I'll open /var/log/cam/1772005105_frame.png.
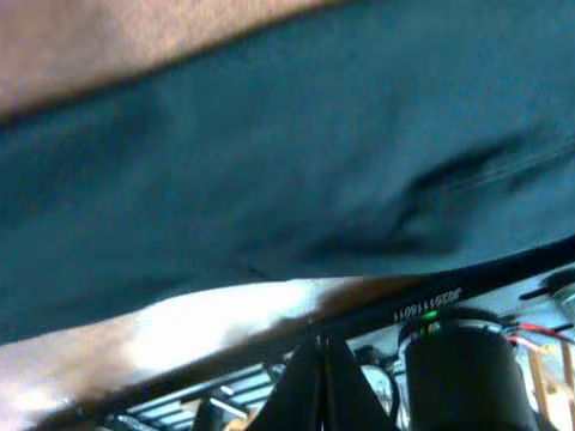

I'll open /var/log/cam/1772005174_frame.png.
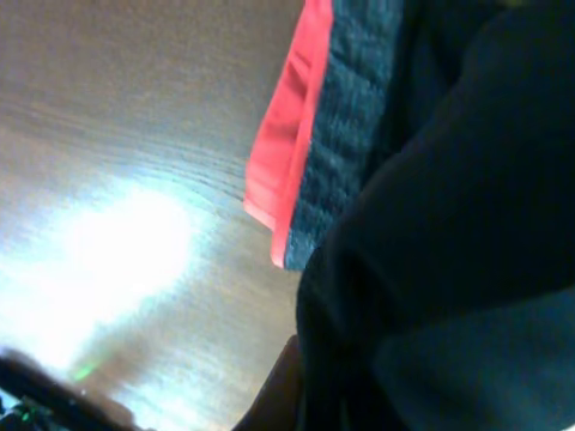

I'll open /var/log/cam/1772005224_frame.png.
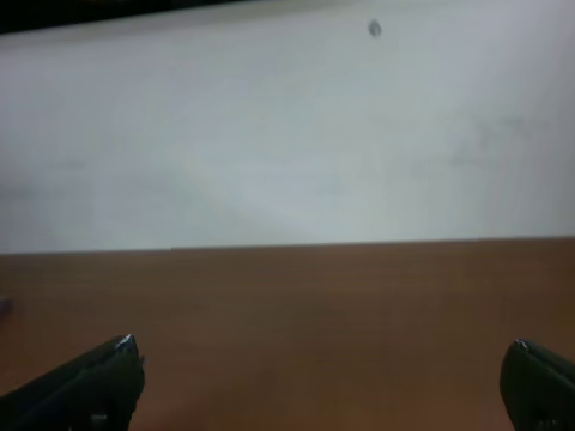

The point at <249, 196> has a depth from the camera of 67.9 cm.
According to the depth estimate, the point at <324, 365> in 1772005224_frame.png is 41.6 cm from the camera.
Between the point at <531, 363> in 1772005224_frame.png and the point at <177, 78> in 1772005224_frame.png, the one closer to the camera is the point at <531, 363> in 1772005224_frame.png.
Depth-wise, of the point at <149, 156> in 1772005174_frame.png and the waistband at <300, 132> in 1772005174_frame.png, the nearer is the waistband at <300, 132> in 1772005174_frame.png.
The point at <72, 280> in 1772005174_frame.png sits 41.8 cm from the camera.
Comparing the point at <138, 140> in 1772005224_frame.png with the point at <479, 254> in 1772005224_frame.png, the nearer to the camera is the point at <479, 254> in 1772005224_frame.png.
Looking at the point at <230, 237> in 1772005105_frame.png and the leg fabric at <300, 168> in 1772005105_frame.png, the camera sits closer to the leg fabric at <300, 168> in 1772005105_frame.png.
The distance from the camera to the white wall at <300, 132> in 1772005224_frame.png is 61.8 cm.
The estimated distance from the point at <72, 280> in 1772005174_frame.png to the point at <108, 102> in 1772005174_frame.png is 19.7 cm.
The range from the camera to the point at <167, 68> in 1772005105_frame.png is 17.0 cm.
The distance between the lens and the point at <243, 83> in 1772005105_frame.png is 16.7 cm.
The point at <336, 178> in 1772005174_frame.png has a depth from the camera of 23.4 cm.
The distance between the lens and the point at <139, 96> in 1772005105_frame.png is 18.0 cm.
